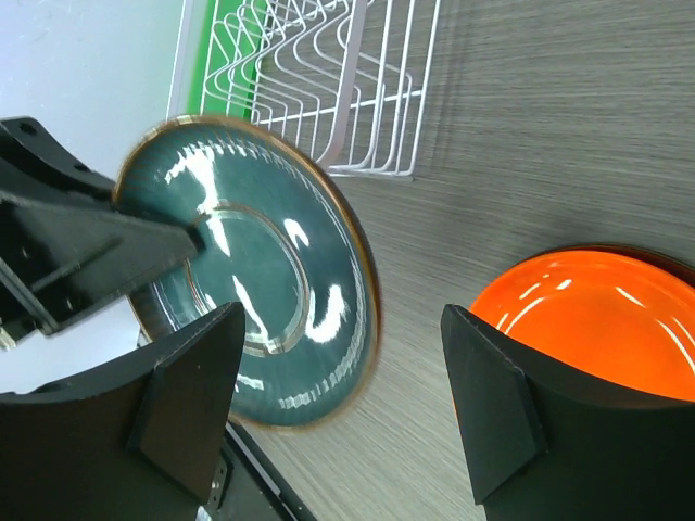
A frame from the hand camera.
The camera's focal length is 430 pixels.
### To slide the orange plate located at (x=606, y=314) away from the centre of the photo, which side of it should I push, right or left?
left

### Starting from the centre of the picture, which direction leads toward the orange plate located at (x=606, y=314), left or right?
right

